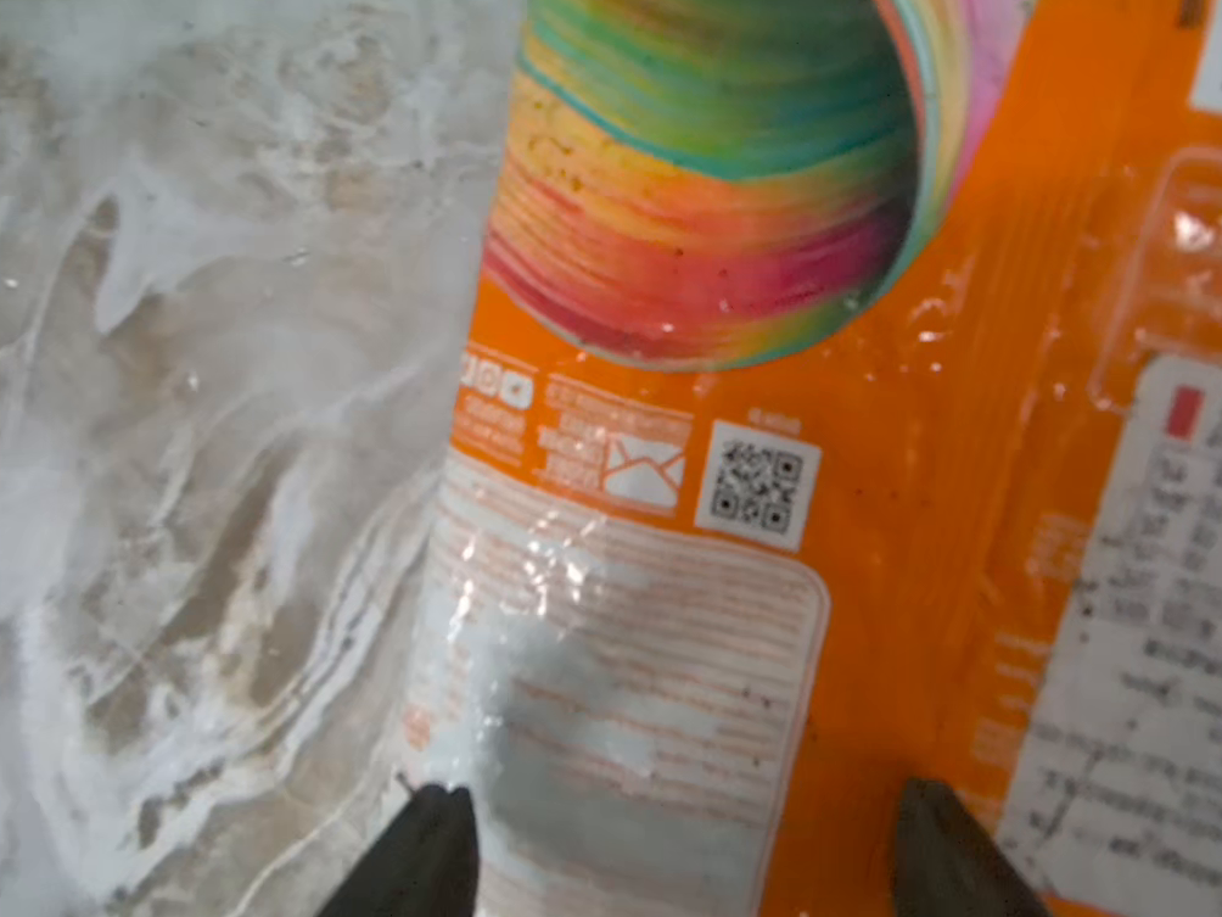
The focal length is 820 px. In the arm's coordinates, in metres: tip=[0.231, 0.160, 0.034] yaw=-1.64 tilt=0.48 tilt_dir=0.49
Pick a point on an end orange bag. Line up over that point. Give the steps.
End orange bag: pixel (1136, 292)
Spot straight below the gripper: (690, 826)
Error right in the picture ≈ 0.046 m
Error up in the picture ≈ 0.057 m
Picture right, in the arm's axes = (cos(yaw), sin(yaw)) = (cos(-1.64), sin(-1.64)) = (-0.069, -0.998)
Picture up, in the arm's axes = (-sin(yaw), cos(yaw)) = (0.998, -0.069)
Move = error right × picture right + error up × picture up = 0.046 × (-0.069, -0.998) + 0.057 × (0.998, -0.069) = (0.054, -0.050) m
Target = tip + move = (0.231, 0.160) + (0.054, -0.050) = (0.285, 0.110) m
Length of the move = √(0.054² + (-0.050)²) = 0.074 m
Lined up to begin with (within 0.02 m)? 0.074 ≥ 0.02, so no
